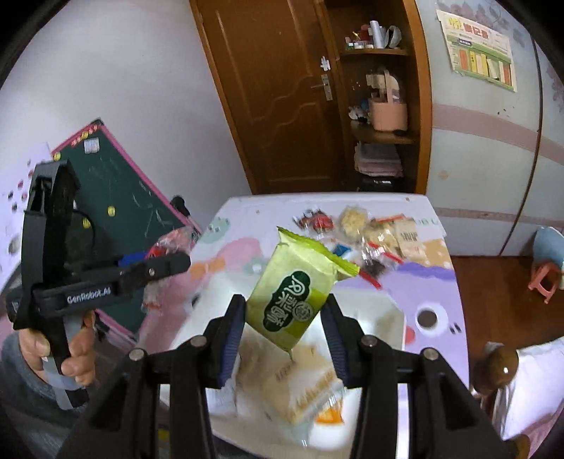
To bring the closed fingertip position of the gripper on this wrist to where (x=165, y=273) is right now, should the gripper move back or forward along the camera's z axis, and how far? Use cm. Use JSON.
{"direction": "forward", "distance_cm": 2.5}

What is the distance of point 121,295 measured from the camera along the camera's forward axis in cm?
10.5

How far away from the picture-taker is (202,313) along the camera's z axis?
33.5cm

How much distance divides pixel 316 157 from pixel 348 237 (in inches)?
50.57

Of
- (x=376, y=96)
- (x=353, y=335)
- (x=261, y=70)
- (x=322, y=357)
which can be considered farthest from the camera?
(x=261, y=70)

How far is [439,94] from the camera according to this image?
0.527m

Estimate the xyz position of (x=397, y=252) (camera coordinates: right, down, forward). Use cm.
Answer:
(24.4, 1.9, 41.4)

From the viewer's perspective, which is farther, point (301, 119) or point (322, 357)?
point (301, 119)

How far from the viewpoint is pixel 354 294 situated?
0.292 m

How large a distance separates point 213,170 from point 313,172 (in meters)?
0.788

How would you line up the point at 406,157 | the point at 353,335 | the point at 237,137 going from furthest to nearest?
the point at 237,137 > the point at 406,157 > the point at 353,335

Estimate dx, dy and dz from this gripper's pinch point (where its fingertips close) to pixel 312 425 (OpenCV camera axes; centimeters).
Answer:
(3.6, 19.0, 6.6)

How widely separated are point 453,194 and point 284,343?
113.9cm

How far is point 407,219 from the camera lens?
465 millimetres

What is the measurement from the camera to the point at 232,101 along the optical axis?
54.09 inches

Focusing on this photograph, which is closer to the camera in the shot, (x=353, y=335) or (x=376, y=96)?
(x=353, y=335)

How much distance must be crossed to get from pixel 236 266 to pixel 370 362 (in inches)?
17.93

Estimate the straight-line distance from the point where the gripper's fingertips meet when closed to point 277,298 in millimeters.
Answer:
14

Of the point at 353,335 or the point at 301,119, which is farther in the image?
the point at 301,119

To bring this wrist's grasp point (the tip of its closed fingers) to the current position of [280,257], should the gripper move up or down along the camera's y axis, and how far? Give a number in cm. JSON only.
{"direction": "up", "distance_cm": 2.9}

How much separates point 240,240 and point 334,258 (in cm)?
47.2

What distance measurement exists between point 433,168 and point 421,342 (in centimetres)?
84.5

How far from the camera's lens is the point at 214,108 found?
4.316ft

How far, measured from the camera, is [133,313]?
567mm

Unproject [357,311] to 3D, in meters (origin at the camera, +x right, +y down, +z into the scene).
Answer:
(0.117, 0.106, 0.312)

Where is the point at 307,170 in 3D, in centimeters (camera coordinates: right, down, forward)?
(20.0, -59.0, 167.4)

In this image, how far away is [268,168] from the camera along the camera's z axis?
5.766 feet
